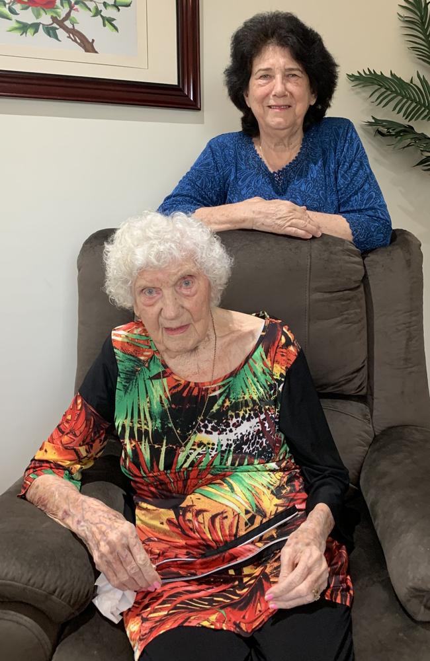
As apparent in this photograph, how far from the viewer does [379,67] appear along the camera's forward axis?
2186mm

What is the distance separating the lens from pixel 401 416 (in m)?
1.69

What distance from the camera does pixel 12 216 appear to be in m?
1.89

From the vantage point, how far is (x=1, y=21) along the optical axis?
174 cm

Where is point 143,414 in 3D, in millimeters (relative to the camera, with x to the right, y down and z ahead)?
(-165, 193, 1396)

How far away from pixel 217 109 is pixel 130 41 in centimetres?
35

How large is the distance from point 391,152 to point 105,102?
107cm

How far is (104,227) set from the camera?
6.59 ft

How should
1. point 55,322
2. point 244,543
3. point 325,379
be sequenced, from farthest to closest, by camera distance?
1. point 55,322
2. point 325,379
3. point 244,543

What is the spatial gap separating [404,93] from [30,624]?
6.48 ft

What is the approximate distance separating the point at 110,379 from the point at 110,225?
2.47ft

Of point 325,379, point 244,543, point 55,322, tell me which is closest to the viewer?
point 244,543

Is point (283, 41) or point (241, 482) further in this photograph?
point (283, 41)

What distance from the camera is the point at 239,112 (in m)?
2.08

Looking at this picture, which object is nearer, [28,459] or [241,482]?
[241,482]

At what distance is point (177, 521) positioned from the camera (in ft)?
4.46

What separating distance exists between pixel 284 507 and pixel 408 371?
22.7 inches

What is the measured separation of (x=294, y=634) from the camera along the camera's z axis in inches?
45.4

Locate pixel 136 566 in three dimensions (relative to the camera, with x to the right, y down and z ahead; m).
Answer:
(-0.16, 0.47, 1.22)

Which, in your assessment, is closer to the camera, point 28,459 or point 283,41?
point 283,41

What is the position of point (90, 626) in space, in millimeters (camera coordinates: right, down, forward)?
(-249, 595, 1223)

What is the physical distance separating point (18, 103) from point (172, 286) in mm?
902

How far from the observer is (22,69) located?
178cm
